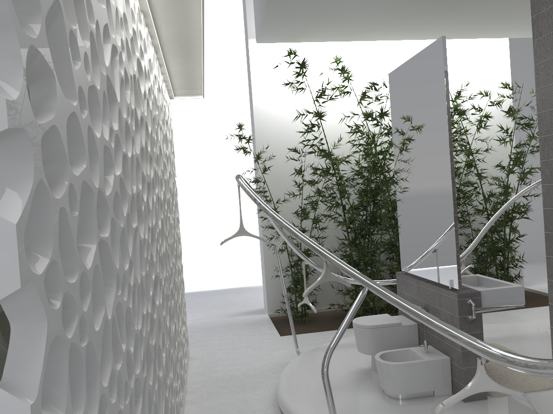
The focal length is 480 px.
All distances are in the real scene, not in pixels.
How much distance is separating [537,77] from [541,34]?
0.23 m

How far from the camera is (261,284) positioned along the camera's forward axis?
1033cm

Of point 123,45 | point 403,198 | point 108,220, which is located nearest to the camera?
point 108,220

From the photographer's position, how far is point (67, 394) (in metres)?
0.99

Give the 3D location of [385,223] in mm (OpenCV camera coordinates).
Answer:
(1545, 233, 6767)

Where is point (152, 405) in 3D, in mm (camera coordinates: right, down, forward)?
(-588, 942, 2272)

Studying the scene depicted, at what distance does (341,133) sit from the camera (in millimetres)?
7787

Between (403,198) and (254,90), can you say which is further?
(254,90)

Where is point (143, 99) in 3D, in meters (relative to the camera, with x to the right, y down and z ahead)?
(-0.82, -0.67, 2.97)

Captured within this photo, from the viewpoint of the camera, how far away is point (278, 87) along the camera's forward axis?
7.63 m

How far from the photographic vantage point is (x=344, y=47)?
7784 millimetres

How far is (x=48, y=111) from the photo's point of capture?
104 centimetres

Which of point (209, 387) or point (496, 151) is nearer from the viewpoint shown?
point (209, 387)

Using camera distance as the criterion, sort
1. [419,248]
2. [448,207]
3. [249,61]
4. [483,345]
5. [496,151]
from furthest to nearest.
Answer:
1. [496,151]
2. [249,61]
3. [419,248]
4. [448,207]
5. [483,345]

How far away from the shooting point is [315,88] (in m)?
7.72

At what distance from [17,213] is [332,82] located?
737cm

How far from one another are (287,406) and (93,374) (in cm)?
293

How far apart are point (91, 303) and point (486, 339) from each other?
16.2 ft

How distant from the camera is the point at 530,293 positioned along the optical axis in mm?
8004

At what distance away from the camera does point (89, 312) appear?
122cm

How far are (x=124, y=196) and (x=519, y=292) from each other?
127 inches

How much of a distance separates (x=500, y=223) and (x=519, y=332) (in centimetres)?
233

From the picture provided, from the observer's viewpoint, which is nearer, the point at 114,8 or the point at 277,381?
the point at 114,8
